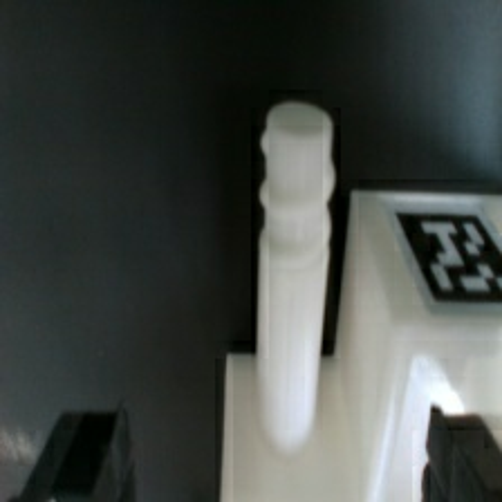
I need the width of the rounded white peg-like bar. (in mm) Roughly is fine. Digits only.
15

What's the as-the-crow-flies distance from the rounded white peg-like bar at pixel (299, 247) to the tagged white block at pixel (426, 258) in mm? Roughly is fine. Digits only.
28

